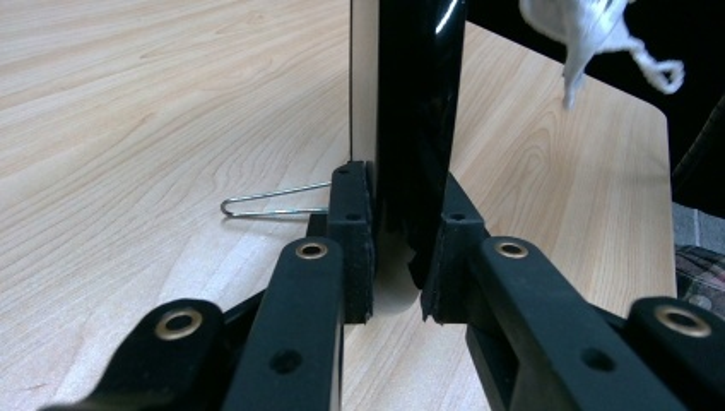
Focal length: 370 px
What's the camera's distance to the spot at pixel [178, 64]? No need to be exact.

29 cm

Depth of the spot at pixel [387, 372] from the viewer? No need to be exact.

17 cm

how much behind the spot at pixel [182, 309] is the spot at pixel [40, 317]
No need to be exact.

9 cm

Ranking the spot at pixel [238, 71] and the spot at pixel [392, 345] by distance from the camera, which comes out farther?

the spot at pixel [238, 71]

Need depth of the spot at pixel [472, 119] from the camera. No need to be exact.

33 cm

